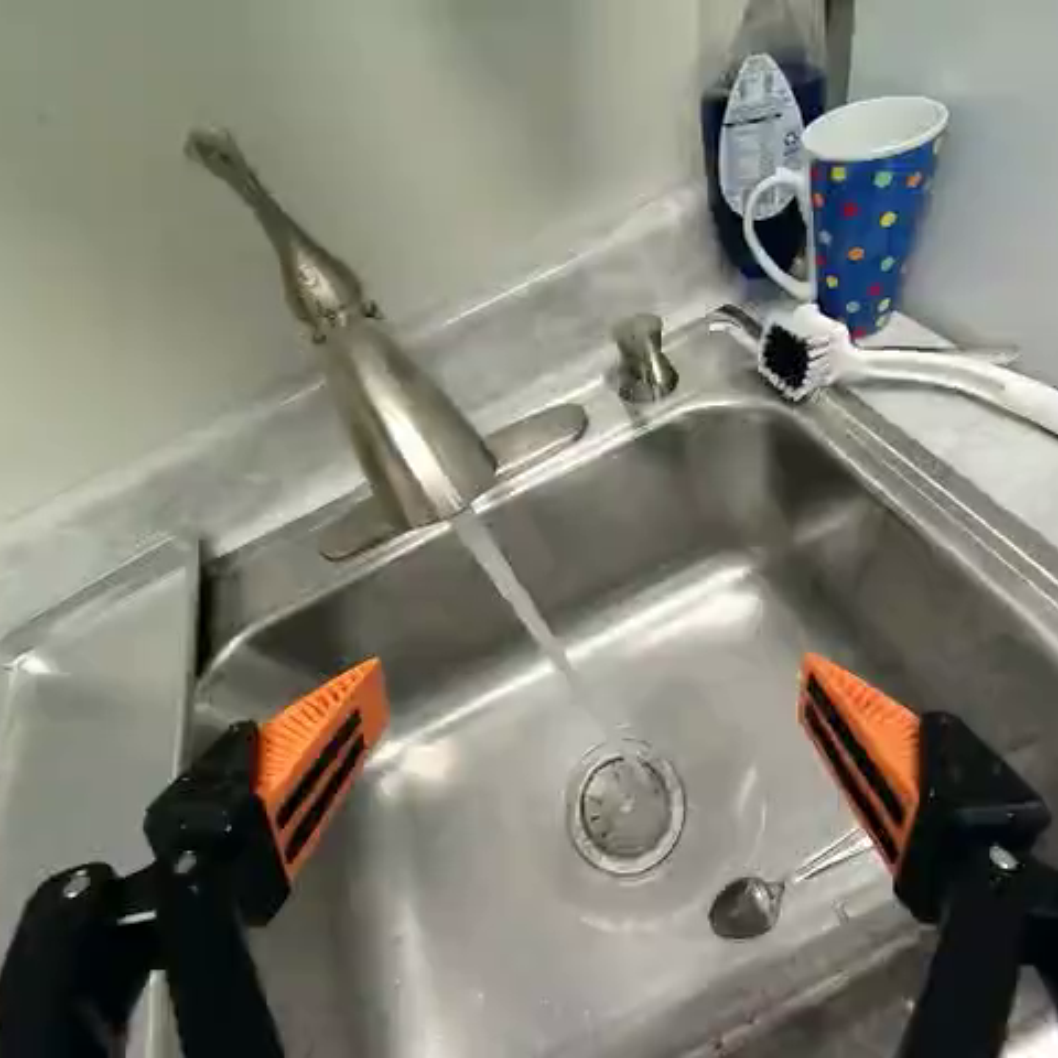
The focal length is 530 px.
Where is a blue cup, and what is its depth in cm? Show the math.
Position in the image: (876, 234)
Opposite edges: (760, 181), (917, 225)
Span in pixels = sqrt((917 - 760)^2 + (225 - 181)^2) = 163 px
Actual span ≈ 11.2 cm
Distance = focal length * actual span / span in pixels = 530 * 11.2 / 163 = 36.4 cm
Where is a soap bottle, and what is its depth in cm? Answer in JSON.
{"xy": [761, 139], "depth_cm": 38.5}
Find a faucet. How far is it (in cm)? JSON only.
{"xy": [402, 430], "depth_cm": 20.0}
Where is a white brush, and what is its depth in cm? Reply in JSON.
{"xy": [1030, 400], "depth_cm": 33.8}
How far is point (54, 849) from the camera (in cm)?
34.7
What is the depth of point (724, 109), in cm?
38.0
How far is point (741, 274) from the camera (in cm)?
48.8
